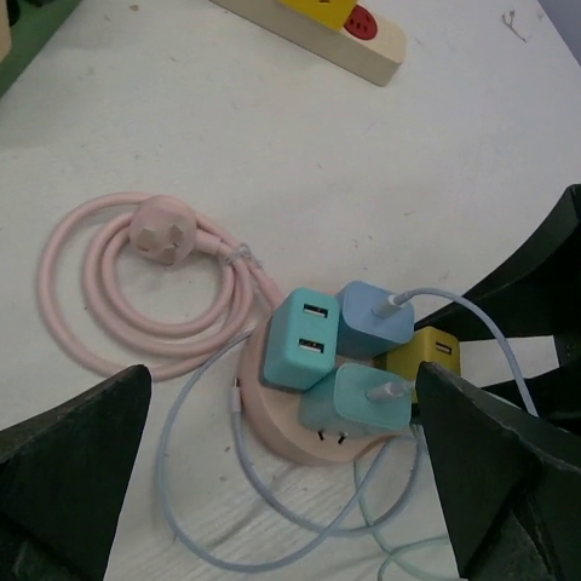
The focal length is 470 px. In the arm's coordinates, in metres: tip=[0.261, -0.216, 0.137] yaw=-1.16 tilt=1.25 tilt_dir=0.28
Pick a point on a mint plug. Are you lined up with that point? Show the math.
Mint plug: at (357, 406)
Where the gripper would land if lowered straight down: (202, 419)
Offset right in the image ≈ 0.056 m
Offset up in the image ≈ 0.001 m
Image right, in the arm's axes = (cos(yaw), sin(yaw)) = (cos(-1.16), sin(-1.16)) = (0.399, -0.917)
Image up, in the arm's axes = (-sin(yaw), cos(yaw)) = (0.917, 0.399)
Move = offset right × image right + offset up × image up = 0.056 × (0.399, -0.917) + 0.001 × (0.917, 0.399) = (0.023, -0.051) m
Goal = tip + move = (0.261, -0.216) + (0.023, -0.051) = (0.284, -0.267) m
Distance to move = √(0.023² + (-0.051)²) = 0.056 m
Lined up (within 0.02 m)? 0.056 ≥ 0.02, so no
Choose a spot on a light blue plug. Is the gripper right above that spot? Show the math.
Light blue plug: at (373, 320)
Where the gripper would land if lowered straight down: (202, 419)
Offset right in the image ≈ 0.067 m
Offset up in the image ≈ 0.044 m
Image right, in the arm's axes = (cos(yaw), sin(yaw)) = (cos(-1.16), sin(-1.16)) = (0.399, -0.917)
Image up, in the arm's axes = (-sin(yaw), cos(yaw)) = (0.917, 0.399)
Move = offset right × image right + offset up × image up = 0.067 × (0.399, -0.917) + 0.044 × (0.917, 0.399) = (0.067, -0.044) m
Goal = tip + move = (0.261, -0.216) + (0.067, -0.044) = (0.328, -0.260) m
Distance to move = √(0.067² + (-0.044)²) = 0.080 m
Lined up (within 0.02 m)? 0.080 ≥ 0.02, so no
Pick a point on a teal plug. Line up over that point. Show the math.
Teal plug: at (303, 339)
Where the gripper would land if lowered straight down: (202, 419)
Offset right in the image ≈ 0.028 m
Offset up in the image ≈ 0.028 m
Image right, in the arm's axes = (cos(yaw), sin(yaw)) = (cos(-1.16), sin(-1.16)) = (0.399, -0.917)
Image up, in the arm's axes = (-sin(yaw), cos(yaw)) = (0.917, 0.399)
Move = offset right × image right + offset up × image up = 0.028 × (0.399, -0.917) + 0.028 × (0.917, 0.399) = (0.037, -0.015) m
Goal = tip + move = (0.261, -0.216) + (0.037, -0.015) = (0.298, -0.231) m
Distance to move = √(0.037² + (-0.015)²) = 0.040 m
Lined up before moving (within 0.02 m)? 0.040 ≥ 0.02, so no
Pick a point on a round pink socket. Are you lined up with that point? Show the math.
Round pink socket: at (279, 426)
Where the gripper would land if lowered straight down: (202, 419)
Offset right in the image ≈ 0.031 m
Offset up in the image ≈ -0.006 m
Image right, in the arm's axes = (cos(yaw), sin(yaw)) = (cos(-1.16), sin(-1.16)) = (0.399, -0.917)
Image up, in the arm's axes = (-sin(yaw), cos(yaw)) = (0.917, 0.399)
Move = offset right × image right + offset up × image up = 0.031 × (0.399, -0.917) + (-0.006) × (0.917, 0.399) = (0.007, -0.031) m
Goal = tip + move = (0.261, -0.216) + (0.007, -0.031) = (0.268, -0.247) m
Distance to move = √(0.007² + (-0.031)²) = 0.032 m
Lined up (within 0.02 m)? 0.032 ≥ 0.02, so no
